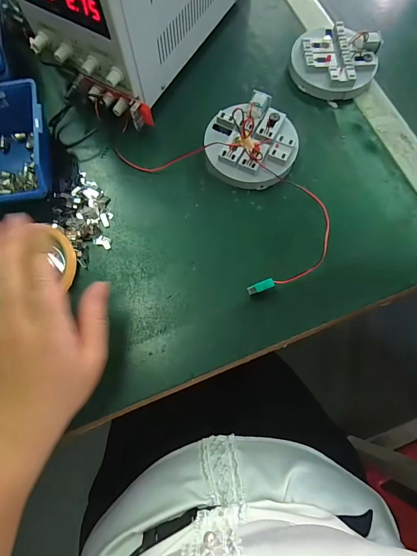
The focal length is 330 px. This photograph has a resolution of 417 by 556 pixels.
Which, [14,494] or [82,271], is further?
[82,271]

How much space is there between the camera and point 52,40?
1.137 ft

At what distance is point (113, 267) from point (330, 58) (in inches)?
14.01

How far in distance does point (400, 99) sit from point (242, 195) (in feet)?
0.864

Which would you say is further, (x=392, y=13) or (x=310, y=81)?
(x=392, y=13)

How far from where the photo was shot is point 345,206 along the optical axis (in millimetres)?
365

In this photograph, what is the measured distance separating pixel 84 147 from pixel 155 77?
0.368 feet

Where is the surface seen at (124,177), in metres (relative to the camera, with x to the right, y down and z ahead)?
(-0.095, -0.114, 0.372)

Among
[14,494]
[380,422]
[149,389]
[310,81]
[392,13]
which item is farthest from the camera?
[380,422]

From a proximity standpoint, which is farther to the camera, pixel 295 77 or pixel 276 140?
pixel 295 77

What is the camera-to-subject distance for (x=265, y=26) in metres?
0.446

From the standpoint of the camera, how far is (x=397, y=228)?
1.172ft

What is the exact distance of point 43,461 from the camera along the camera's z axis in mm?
249

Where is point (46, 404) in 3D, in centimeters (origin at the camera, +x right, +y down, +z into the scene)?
(-11.6, 9.1, 23.6)

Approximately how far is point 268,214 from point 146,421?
1.118 feet

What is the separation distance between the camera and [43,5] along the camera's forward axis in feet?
1.020

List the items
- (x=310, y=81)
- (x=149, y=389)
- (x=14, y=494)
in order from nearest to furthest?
(x=14, y=494)
(x=149, y=389)
(x=310, y=81)

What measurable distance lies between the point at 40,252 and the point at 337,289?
0.280 m

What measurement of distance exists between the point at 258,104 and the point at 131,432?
45.9 cm

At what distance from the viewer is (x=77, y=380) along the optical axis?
0.821 feet

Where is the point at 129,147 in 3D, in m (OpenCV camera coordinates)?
(-0.093, -0.154, 0.387)

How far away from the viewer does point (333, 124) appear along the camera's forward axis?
39.5 cm

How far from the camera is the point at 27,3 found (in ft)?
1.043
